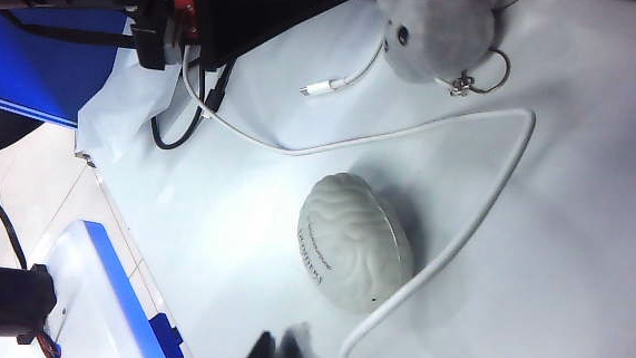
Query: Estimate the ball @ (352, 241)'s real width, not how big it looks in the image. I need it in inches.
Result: 2.6
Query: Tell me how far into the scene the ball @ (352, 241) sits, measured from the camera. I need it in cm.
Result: 24.1
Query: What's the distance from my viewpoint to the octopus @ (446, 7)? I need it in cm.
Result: 24.3
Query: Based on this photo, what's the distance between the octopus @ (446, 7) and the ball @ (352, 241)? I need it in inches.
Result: 4.7
